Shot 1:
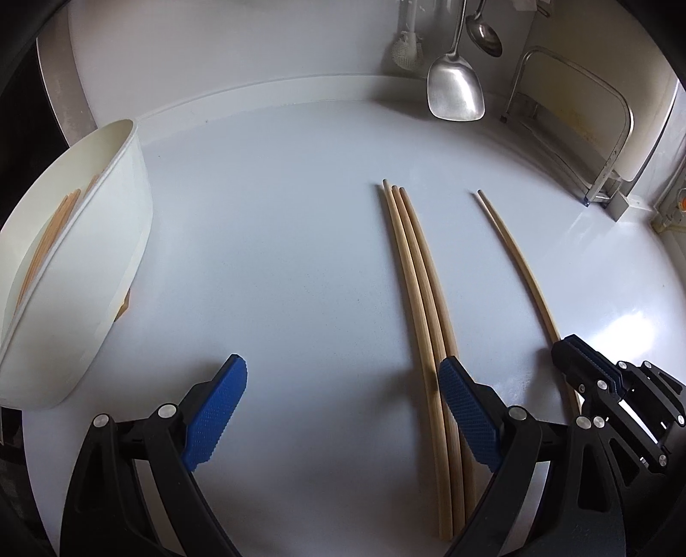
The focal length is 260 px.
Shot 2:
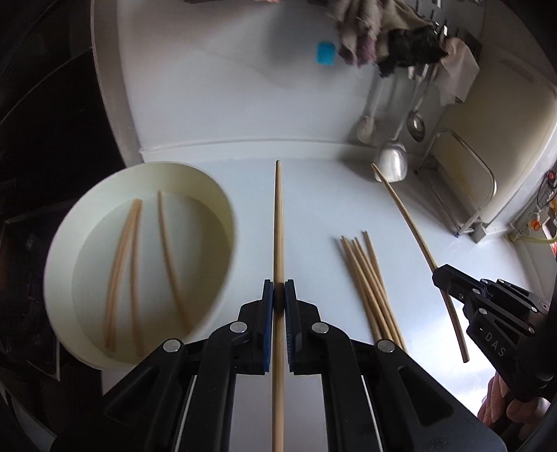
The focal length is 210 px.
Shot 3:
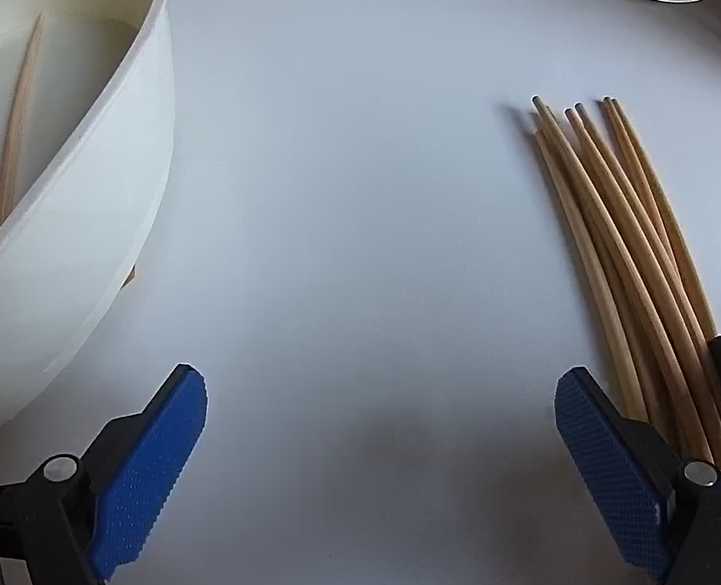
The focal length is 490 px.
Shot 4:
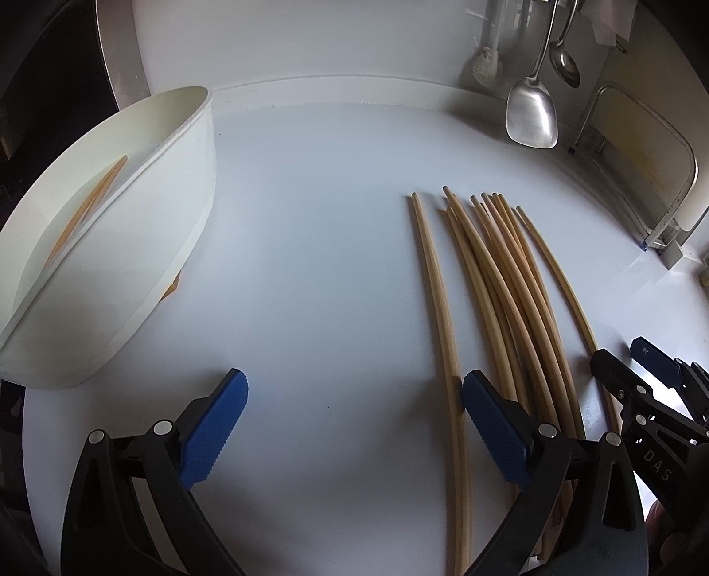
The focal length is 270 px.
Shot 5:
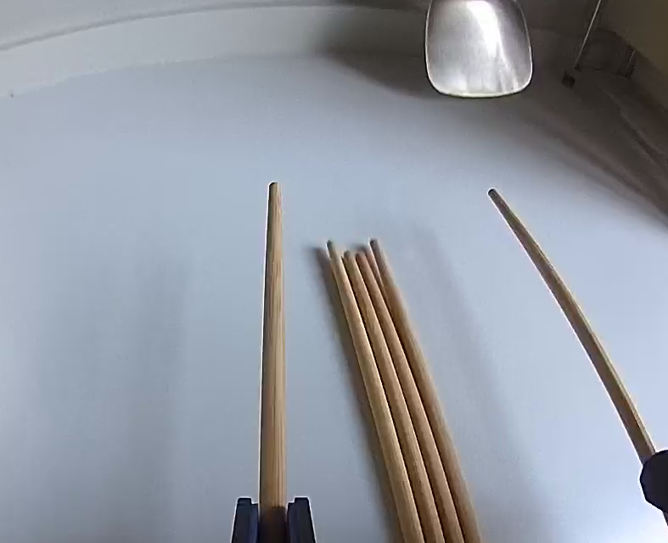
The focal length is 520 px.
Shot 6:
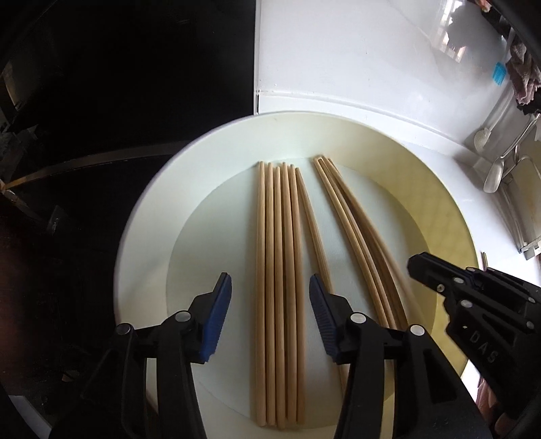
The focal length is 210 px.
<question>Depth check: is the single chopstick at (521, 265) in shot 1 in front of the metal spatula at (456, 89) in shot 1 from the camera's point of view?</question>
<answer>Yes</answer>
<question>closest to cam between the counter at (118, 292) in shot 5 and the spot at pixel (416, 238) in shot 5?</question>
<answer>The counter at (118, 292) in shot 5</answer>
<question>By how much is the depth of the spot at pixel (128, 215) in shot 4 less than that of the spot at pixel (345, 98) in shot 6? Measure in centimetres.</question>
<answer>18.3 centimetres</answer>
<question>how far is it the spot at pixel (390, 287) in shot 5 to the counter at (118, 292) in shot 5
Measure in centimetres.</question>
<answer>12.1 centimetres</answer>
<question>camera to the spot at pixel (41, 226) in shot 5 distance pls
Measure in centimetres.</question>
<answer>23.9 centimetres</answer>
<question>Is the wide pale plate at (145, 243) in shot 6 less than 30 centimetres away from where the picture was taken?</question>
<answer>Yes</answer>
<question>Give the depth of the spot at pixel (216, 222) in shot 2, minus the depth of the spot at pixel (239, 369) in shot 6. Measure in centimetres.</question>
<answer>16.3 centimetres</answer>
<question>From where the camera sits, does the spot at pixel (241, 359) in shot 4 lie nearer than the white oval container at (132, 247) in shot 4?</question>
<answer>No</answer>
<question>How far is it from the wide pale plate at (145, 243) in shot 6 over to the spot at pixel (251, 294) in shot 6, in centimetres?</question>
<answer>8.8 centimetres</answer>
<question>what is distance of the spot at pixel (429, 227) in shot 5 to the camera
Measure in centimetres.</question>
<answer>27.2 centimetres</answer>
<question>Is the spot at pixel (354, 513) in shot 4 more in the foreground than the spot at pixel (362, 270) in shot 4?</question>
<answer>Yes</answer>
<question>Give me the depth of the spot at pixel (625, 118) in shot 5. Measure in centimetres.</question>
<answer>37.2 centimetres</answer>
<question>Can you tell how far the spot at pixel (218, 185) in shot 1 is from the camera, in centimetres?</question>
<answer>19.9 centimetres</answer>
